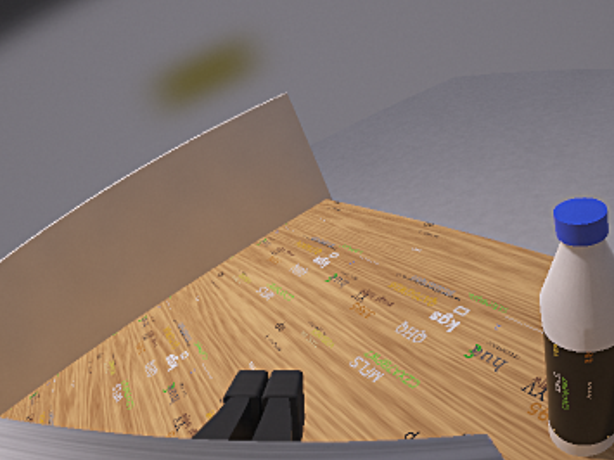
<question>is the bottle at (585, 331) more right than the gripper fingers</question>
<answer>yep</answer>
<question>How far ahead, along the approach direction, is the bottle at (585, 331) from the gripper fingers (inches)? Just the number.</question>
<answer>2.6</answer>
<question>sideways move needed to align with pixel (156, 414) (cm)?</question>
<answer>20.1 left</answer>
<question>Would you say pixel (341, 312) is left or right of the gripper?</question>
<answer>right</answer>
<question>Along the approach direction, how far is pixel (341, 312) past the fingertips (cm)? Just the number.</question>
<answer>39.9</answer>
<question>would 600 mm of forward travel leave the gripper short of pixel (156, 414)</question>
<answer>nope</answer>
